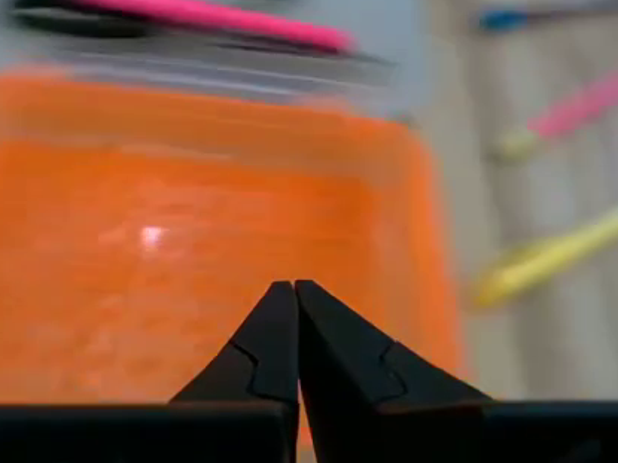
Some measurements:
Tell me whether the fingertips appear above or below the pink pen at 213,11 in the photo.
below
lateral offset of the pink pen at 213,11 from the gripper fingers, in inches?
left by 1.1 inches
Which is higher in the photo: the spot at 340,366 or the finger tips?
the finger tips
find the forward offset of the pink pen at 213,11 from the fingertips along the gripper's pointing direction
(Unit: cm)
approximately 16.8 centimetres
